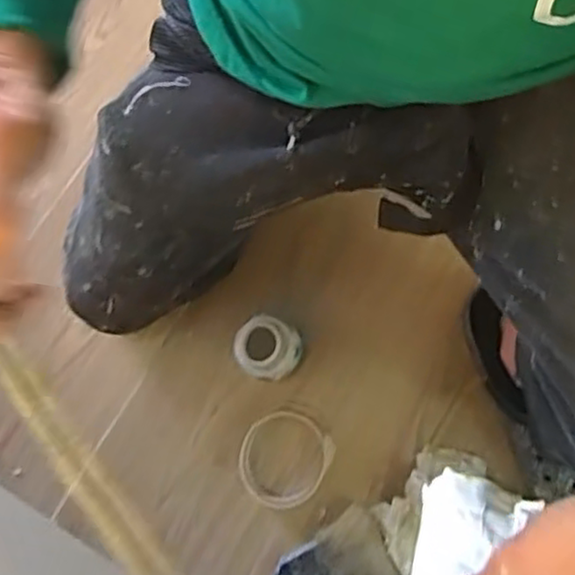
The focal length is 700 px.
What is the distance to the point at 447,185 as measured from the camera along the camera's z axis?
48.9 centimetres

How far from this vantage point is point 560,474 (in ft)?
2.36

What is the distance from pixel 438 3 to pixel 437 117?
132mm

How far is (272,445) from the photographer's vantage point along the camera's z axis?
2.608ft

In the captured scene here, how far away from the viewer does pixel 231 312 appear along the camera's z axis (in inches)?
32.67

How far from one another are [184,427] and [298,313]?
0.17 metres

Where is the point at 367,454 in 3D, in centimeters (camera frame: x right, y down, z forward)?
(9.0, 16.8, 79.2)

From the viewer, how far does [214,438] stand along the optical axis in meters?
0.81

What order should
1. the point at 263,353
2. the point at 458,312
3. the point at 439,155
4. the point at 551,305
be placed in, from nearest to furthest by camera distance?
1. the point at 551,305
2. the point at 439,155
3. the point at 263,353
4. the point at 458,312

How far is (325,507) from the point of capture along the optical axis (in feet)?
2.58

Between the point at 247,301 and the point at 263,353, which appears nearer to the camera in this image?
the point at 263,353

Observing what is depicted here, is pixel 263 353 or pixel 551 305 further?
pixel 263 353

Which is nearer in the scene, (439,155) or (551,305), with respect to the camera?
(551,305)

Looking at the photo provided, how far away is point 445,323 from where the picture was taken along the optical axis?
0.79 metres

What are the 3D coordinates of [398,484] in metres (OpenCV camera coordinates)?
(0.122, 0.198, 0.790)

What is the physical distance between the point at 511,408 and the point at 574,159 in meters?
0.35

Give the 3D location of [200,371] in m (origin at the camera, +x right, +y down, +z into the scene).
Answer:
(-0.090, 0.084, 0.826)

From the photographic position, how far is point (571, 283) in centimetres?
40.1

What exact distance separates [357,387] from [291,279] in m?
0.14

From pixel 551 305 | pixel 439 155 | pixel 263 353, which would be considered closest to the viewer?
pixel 551 305

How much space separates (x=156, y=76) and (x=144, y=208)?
0.11 metres

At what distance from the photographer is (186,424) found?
820 mm

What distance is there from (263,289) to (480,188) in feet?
1.32
